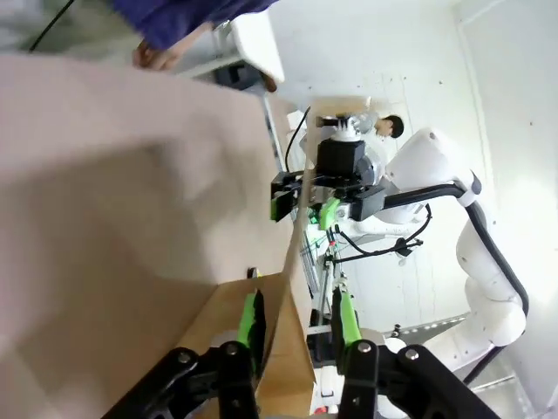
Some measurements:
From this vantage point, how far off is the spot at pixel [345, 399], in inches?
3.2 in.
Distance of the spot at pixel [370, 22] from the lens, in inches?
100.4 in.
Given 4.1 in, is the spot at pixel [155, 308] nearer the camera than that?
Nope.
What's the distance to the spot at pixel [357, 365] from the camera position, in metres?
0.093 m.
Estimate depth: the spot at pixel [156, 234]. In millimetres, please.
286 mm.
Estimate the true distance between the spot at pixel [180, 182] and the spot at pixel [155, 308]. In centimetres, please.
14.6 cm.
